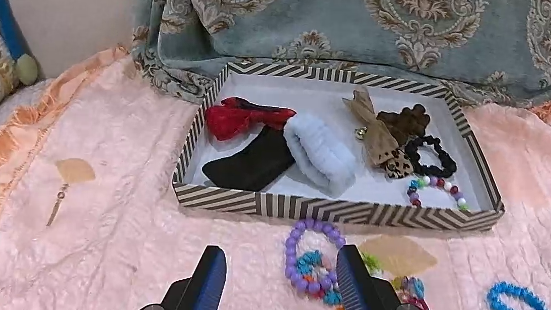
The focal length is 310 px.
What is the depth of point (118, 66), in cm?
45.7
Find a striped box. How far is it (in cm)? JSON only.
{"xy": [224, 200], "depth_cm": 27.2}
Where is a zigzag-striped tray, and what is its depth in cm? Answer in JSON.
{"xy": [381, 204], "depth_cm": 25.6}
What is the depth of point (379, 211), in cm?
26.3
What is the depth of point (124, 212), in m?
0.264
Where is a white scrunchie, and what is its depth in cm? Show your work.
Pixel: (325, 159)
Edges: (288, 120), (348, 186)
Apparent size = sqrt((348 - 288)**2 + (186 - 120)**2) = 89 px
Physical size ~ 8.9 cm
Distance from the camera = focal length * physical size / apparent size = 310 * 8.9 / 89 = 31.0 cm
